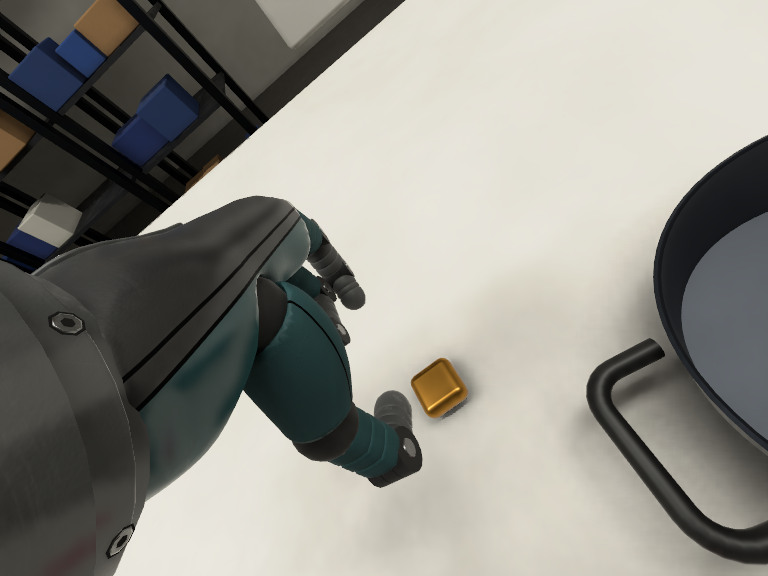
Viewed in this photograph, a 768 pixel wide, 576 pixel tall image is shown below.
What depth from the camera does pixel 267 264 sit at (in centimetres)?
9.5

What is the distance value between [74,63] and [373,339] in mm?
2170

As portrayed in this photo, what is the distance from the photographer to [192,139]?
11.195 feet

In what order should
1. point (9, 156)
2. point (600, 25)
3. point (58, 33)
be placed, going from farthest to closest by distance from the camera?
1. point (58, 33)
2. point (9, 156)
3. point (600, 25)

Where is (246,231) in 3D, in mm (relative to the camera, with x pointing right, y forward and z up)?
(-37, 94, 15)

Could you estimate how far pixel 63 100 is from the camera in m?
1.64

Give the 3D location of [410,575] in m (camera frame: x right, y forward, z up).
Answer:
(0.015, 0.199, -0.162)

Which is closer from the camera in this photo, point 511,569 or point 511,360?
point 511,569

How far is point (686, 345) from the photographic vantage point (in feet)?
0.59

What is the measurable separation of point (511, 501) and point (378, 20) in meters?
3.32

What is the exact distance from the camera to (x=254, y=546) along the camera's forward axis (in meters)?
0.26

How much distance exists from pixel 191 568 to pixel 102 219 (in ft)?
14.70

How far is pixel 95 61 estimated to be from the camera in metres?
1.60

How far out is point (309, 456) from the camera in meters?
0.11

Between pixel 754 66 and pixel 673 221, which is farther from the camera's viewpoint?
pixel 754 66

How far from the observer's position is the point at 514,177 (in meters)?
0.30

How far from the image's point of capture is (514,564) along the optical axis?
0.585 feet

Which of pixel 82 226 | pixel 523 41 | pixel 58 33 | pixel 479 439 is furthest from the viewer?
pixel 58 33

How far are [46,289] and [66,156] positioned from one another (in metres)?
4.39

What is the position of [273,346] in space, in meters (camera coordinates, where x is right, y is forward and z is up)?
(-0.027, 0.086, -0.014)

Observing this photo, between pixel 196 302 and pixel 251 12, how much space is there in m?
3.79

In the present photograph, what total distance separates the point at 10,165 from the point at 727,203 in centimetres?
260.7

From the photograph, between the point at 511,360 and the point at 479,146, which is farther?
the point at 479,146
